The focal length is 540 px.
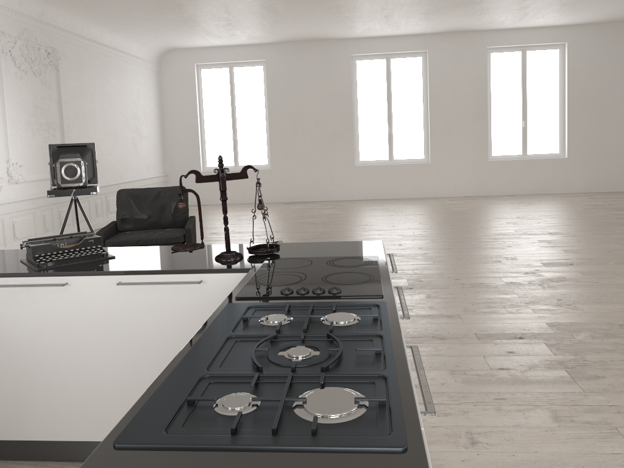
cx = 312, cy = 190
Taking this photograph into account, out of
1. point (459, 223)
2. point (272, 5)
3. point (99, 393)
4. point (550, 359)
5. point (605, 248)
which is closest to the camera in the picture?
point (99, 393)

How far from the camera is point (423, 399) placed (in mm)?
1182

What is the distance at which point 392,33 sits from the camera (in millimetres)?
12238

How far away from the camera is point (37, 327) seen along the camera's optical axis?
7.94 ft

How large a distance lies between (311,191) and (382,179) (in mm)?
1744

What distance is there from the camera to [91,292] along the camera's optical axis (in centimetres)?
238

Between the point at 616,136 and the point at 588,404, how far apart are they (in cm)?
1131

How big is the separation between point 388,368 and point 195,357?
47cm

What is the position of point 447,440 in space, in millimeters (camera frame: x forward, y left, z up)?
(2510, -632, -1165)

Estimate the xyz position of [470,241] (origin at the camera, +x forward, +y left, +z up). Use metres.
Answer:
(7.29, -2.15, -0.68)

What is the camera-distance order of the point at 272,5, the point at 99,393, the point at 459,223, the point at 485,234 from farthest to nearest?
the point at 272,5 → the point at 459,223 → the point at 485,234 → the point at 99,393

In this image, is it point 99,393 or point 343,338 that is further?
point 99,393

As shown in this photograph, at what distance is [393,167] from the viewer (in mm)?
12886

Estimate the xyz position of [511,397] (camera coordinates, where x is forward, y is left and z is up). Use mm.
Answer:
(2905, -1076, -1111)

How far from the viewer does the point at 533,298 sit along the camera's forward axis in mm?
4633

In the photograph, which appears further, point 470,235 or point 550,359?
point 470,235

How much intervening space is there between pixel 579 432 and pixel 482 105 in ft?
35.6

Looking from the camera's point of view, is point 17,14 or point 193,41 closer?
point 17,14

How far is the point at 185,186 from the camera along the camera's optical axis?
13.4m

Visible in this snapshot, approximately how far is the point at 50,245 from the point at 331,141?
10619mm

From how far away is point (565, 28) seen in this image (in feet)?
40.2

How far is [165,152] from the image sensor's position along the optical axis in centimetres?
1336

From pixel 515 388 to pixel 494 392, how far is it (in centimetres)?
13
